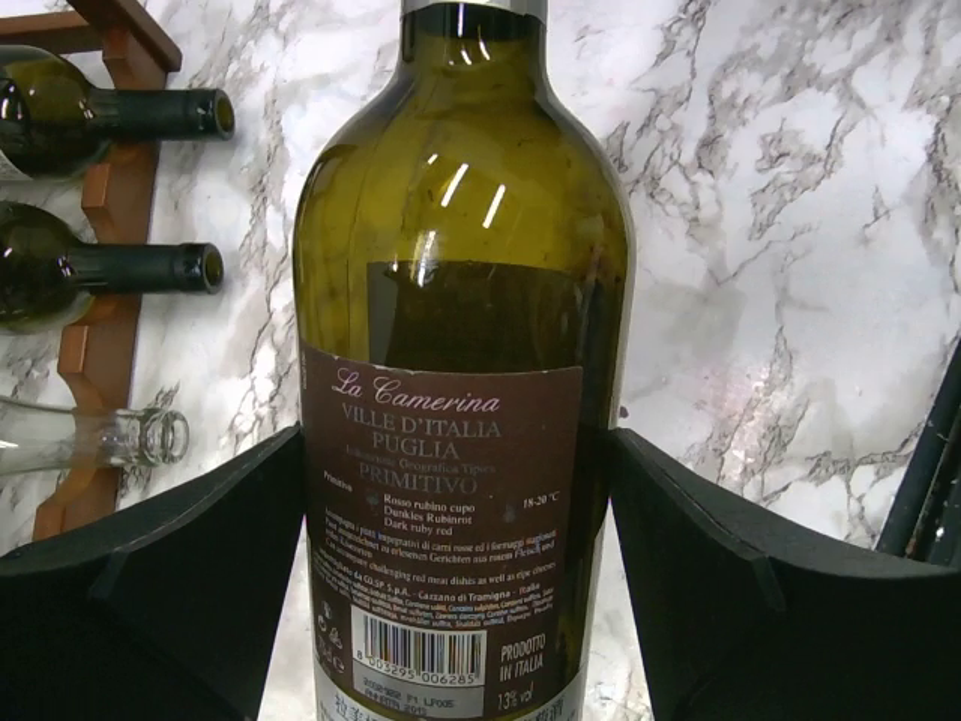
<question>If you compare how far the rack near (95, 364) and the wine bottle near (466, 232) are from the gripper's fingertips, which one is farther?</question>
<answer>the rack</answer>
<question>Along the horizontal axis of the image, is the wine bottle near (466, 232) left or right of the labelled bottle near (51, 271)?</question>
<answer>right</answer>
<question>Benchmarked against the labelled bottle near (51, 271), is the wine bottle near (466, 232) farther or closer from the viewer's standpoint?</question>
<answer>closer</answer>
